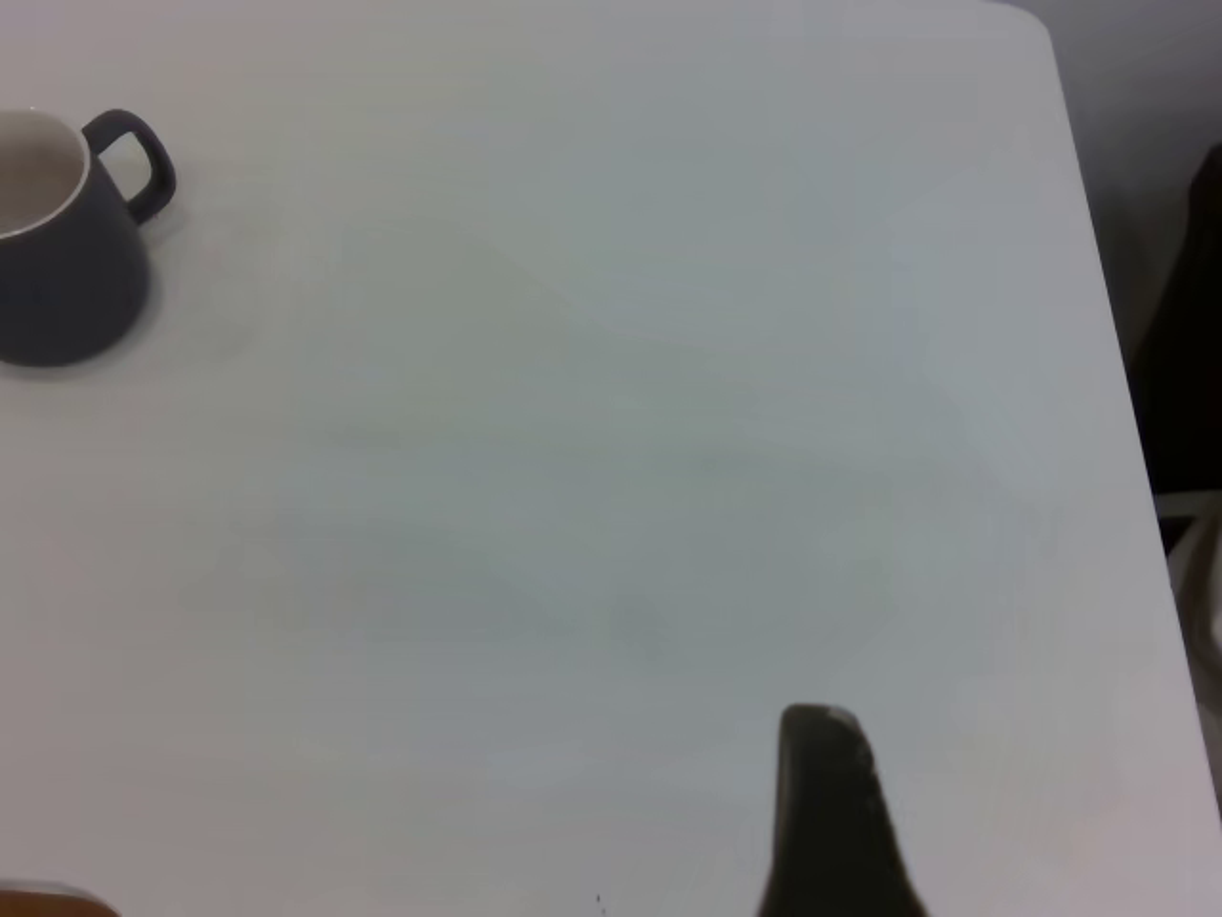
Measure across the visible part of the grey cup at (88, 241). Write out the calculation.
Physical size ≈ 10.6 cm
Edges: (88, 123), (88, 358)
Size in pixels = 358 - 123 = 235 px
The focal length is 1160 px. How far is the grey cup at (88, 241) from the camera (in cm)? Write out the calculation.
Distance from the camera = focal length × physical size / size in pixels = 1160 × 10.6 / 235 = 52.3 cm
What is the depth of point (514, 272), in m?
0.58
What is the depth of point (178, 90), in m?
0.63
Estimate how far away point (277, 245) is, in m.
0.58
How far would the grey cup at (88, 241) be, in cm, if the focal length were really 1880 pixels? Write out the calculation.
Distance from the camera = focal length × physical size / size in pixels = 1880 × 10.6 / 235 = 84.8 cm
